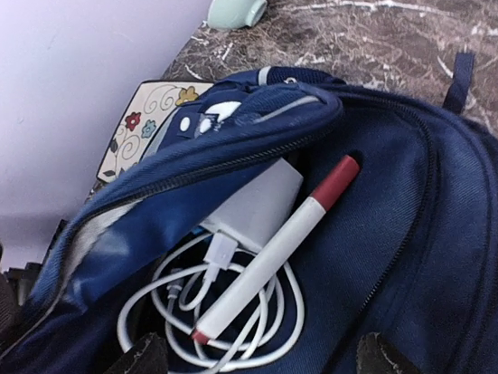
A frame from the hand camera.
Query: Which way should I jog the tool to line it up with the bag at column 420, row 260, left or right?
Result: Right
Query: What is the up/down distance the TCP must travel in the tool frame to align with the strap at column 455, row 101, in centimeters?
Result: 5.5 cm up
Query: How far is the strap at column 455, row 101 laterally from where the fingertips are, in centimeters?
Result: 21.4 cm right
